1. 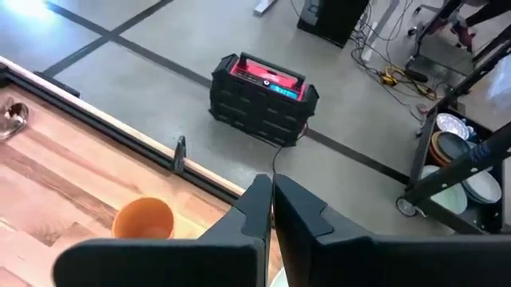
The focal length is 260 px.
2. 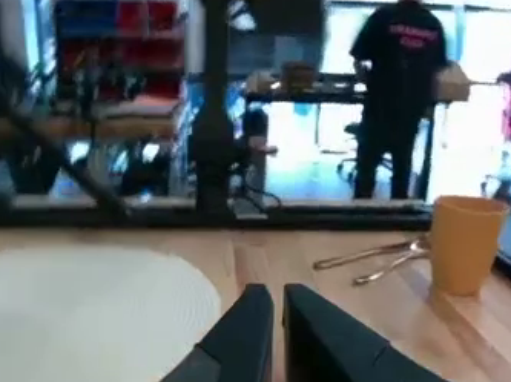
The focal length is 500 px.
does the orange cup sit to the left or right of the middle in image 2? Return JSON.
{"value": "right"}
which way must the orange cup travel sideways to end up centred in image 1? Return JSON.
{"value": "right"}
